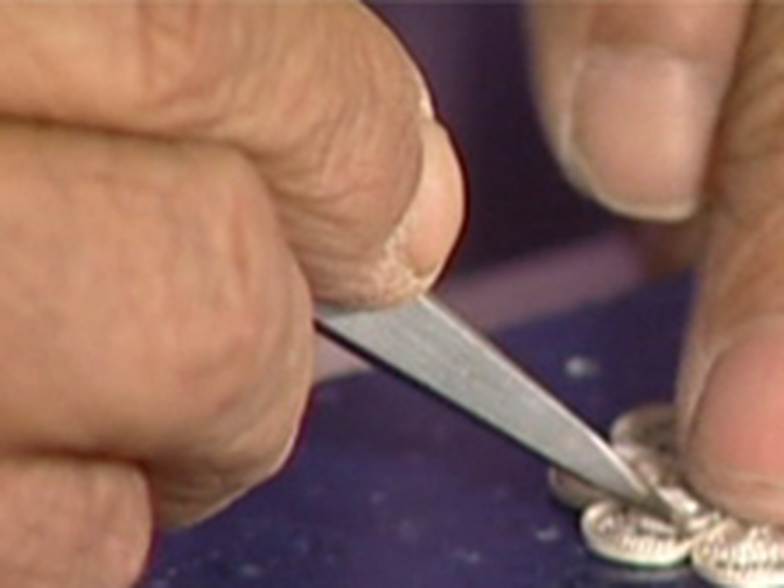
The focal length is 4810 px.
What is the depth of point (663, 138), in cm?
34.6
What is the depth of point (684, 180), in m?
0.34
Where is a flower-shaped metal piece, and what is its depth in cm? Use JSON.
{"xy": [771, 547], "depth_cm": 30.9}
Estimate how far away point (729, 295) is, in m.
0.32
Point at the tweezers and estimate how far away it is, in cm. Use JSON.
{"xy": [484, 386], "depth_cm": 30.6}
